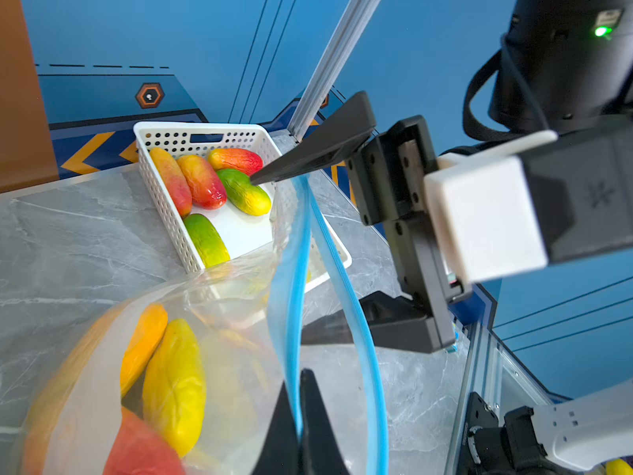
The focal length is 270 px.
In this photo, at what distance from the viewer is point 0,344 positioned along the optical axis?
10.27 inches

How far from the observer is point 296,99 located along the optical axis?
729 millimetres

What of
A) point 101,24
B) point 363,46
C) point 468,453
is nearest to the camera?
point 101,24

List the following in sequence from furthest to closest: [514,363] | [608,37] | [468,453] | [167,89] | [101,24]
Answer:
[514,363], [468,453], [167,89], [101,24], [608,37]

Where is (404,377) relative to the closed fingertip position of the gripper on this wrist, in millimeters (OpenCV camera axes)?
(170, 198, 421)

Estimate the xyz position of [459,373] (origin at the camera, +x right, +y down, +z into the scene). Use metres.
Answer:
(0.307, 0.277, 0.602)

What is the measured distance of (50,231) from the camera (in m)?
0.335

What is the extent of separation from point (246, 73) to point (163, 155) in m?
0.236

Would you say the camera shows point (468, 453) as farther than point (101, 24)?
Yes

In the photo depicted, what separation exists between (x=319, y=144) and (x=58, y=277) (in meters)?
0.376

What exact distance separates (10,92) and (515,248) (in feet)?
1.561

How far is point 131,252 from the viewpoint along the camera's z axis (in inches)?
14.75

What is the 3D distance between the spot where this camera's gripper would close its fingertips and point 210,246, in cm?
33.5

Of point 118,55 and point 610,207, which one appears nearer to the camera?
point 610,207

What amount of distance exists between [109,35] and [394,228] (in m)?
0.407

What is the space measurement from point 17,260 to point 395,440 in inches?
22.79

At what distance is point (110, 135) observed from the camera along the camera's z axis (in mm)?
405

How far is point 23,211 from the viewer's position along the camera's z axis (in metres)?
0.330

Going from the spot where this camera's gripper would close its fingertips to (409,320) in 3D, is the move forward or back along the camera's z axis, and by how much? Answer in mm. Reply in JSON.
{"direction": "forward", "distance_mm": 61}

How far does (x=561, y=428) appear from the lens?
39.4 centimetres

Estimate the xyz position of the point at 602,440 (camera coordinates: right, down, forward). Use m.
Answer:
(0.355, 0.237, 0.358)

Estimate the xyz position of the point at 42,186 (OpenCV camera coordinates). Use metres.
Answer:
(-0.394, -0.068, 0.357)

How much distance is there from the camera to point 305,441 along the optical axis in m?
0.064

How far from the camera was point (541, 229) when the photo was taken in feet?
0.253

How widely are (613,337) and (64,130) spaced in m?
1.073

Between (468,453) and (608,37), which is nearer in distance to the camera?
(608,37)

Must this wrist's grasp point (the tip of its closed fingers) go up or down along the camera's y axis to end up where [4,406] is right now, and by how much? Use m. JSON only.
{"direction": "down", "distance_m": 0.105}
